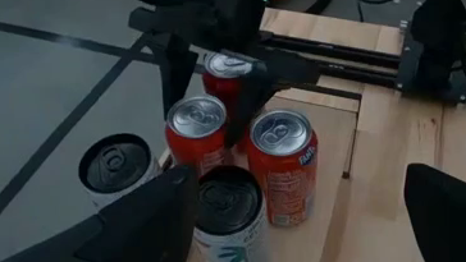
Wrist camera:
Assuming the lens faces north, is the black-topped can seen at (118, 166) east or west of the red can seen at (195, 122)?
west
If the picture were gradually cropped from its right side, which of the black-topped can seen at (118, 166) or the red can seen at (195, 122) would survive longer?
the black-topped can
If the photo were flipped upside down, which of the red can seen at (195, 122) or the black-topped can seen at (118, 166) would end up nearer the bottom edge?
the red can
